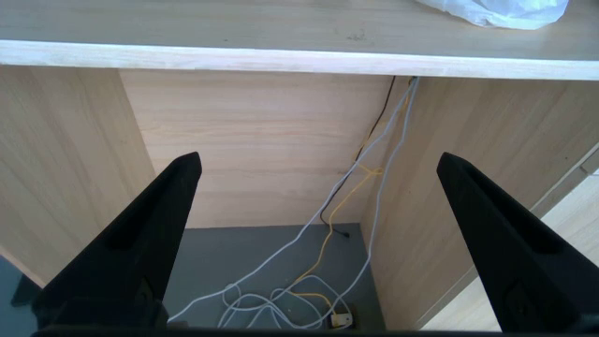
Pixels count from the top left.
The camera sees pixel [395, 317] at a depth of 957 mm.
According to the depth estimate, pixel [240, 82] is 770 mm from the camera.
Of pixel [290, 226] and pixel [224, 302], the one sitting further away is pixel [290, 226].
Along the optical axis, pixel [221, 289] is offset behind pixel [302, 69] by 791 mm.
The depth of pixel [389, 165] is 948 mm.
